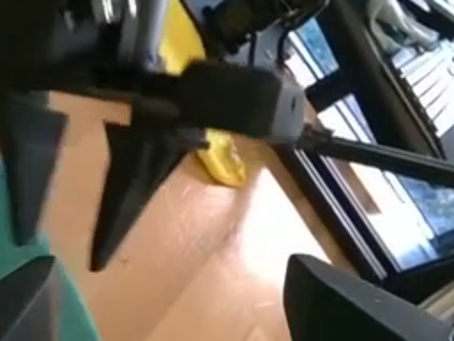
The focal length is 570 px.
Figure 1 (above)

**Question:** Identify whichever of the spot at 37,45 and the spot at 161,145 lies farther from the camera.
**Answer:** the spot at 161,145

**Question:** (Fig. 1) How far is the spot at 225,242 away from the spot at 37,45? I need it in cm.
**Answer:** 35.6 cm

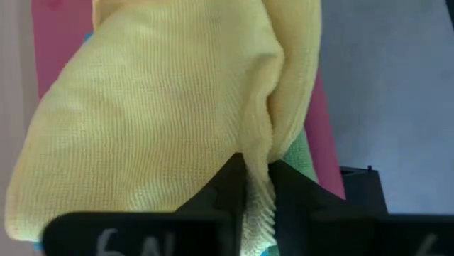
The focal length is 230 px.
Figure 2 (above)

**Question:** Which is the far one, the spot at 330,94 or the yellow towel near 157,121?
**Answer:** the spot at 330,94

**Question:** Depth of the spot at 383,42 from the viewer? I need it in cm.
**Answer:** 110.3 cm

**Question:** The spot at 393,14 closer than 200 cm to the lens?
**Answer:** yes

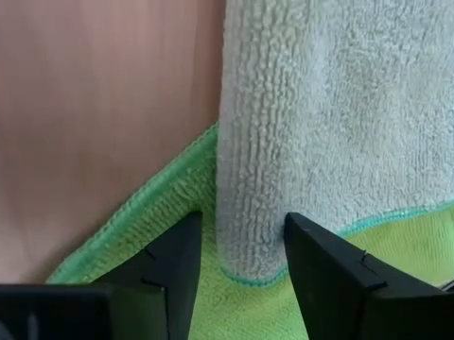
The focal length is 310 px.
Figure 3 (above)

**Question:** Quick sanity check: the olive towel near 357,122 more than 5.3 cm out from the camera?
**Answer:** yes

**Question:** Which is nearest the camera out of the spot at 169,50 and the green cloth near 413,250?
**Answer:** the spot at 169,50

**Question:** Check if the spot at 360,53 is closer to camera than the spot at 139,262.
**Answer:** no

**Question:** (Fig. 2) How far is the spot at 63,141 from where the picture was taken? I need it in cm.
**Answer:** 11.9 cm

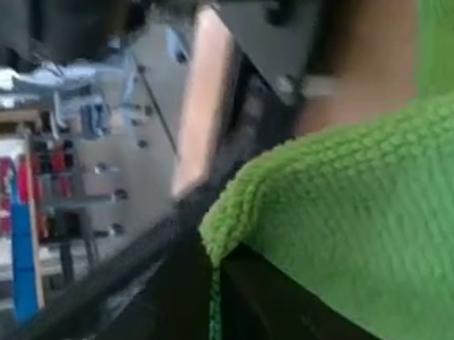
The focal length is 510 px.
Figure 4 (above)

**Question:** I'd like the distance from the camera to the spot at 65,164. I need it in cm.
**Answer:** 363.8 cm

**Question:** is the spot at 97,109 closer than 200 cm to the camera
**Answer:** no

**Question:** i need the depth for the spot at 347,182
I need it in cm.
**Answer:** 10.4 cm

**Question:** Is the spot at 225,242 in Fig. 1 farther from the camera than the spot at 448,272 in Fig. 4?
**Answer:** yes

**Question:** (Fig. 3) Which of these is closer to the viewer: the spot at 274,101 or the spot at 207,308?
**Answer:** the spot at 274,101

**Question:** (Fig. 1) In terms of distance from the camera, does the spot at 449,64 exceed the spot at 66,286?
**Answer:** yes

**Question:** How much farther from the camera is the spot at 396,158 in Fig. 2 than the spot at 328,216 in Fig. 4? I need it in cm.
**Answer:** 96.2 cm

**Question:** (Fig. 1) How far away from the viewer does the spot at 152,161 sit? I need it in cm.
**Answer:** 25.2 cm

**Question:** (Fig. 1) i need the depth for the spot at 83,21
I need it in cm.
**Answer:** 20.7 cm

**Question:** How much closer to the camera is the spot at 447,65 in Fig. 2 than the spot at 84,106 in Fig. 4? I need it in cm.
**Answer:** 223.7 cm

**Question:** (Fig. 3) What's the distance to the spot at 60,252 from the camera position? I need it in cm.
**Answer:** 8.8 cm

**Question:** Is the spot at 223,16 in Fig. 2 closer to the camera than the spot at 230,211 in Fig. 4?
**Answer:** no

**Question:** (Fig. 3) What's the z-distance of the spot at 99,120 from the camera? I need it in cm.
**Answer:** 7.8 cm

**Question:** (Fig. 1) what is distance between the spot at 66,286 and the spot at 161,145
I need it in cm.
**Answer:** 16.4 cm

